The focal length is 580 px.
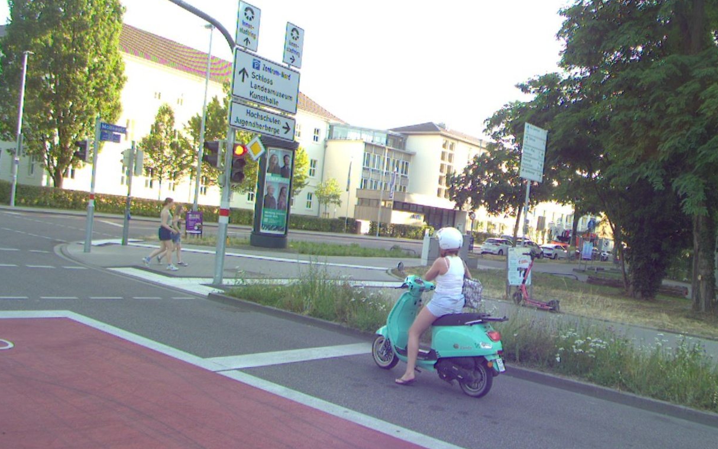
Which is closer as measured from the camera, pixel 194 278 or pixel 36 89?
pixel 194 278

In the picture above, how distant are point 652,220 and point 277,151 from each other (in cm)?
1475

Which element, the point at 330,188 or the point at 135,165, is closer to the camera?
the point at 135,165

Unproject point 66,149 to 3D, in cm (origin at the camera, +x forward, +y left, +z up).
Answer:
(4285, 1961, 485)

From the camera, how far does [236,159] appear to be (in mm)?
49754

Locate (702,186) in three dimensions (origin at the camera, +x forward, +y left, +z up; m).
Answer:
(12.59, -7.92, 0.87)

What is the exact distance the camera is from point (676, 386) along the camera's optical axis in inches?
255

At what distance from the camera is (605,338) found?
7718 mm

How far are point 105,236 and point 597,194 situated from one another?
1962 centimetres

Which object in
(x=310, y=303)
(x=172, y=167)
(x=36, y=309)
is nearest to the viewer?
(x=36, y=309)

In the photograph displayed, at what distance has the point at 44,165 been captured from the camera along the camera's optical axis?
42812 mm

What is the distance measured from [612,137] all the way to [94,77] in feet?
115

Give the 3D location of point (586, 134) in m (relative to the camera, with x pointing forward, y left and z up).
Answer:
(18.47, -7.50, 2.85)

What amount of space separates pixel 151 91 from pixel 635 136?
5222cm

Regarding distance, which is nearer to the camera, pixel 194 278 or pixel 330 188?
pixel 194 278

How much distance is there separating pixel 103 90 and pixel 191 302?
113 feet

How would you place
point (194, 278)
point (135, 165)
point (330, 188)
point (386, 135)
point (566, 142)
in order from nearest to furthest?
point (194, 278), point (566, 142), point (135, 165), point (330, 188), point (386, 135)

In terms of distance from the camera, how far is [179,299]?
10956 mm

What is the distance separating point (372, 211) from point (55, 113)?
34193mm

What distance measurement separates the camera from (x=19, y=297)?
9172 millimetres

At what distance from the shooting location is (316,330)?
934 cm

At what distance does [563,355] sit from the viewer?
24.8 feet

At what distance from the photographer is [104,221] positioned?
110 feet
